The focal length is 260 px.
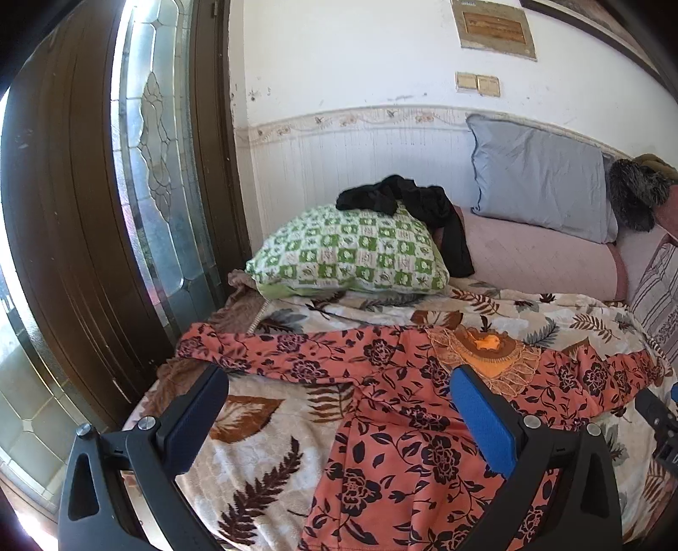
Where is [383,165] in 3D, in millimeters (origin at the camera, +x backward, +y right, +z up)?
(-926, 179, 493)

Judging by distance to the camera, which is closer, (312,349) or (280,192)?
(312,349)

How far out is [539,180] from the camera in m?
0.62

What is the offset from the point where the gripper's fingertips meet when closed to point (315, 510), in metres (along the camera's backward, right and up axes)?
(-0.102, -0.028, -0.231)

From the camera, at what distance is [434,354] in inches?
19.08

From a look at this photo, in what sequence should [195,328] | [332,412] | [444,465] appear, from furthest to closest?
1. [195,328]
2. [332,412]
3. [444,465]

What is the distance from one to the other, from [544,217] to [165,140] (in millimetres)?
1353

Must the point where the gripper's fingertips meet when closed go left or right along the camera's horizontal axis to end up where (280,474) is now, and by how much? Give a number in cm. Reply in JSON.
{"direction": "left", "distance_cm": 8.1}

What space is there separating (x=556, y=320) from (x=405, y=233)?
19.77 inches

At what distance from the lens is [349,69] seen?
0.76 metres

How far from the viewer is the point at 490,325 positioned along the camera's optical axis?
1.787 feet

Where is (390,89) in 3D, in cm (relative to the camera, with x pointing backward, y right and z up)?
(-76.0, 19.9, 77.3)

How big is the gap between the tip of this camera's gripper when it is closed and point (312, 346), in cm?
41.4

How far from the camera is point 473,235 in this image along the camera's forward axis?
70.0 centimetres

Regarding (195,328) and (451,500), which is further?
(195,328)

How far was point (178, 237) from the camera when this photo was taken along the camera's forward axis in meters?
0.83

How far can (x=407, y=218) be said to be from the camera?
69.9 centimetres

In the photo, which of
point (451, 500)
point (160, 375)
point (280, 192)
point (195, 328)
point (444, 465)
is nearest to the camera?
point (451, 500)

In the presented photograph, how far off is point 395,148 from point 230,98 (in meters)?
0.78

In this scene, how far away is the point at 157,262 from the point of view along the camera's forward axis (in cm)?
75.8

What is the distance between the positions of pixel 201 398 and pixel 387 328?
1.647 ft

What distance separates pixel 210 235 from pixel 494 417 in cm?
113.4

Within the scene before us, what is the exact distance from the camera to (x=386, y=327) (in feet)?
1.82

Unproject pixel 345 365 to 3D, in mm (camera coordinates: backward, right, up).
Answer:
(-469, 13, -136)

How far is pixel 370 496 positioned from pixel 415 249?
53.7 cm

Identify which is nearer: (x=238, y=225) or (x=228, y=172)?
(x=228, y=172)

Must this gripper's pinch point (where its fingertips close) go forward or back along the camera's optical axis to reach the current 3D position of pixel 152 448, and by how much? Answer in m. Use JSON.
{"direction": "back", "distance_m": 0.078}
